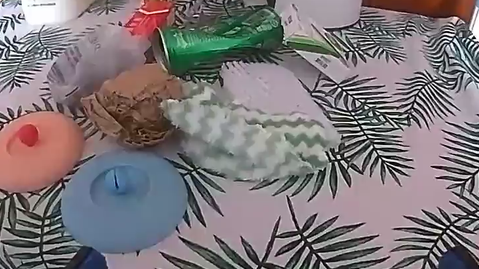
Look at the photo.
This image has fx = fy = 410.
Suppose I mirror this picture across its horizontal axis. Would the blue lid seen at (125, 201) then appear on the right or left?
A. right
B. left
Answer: B.
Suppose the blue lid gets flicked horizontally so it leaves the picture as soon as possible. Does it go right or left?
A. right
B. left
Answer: B.
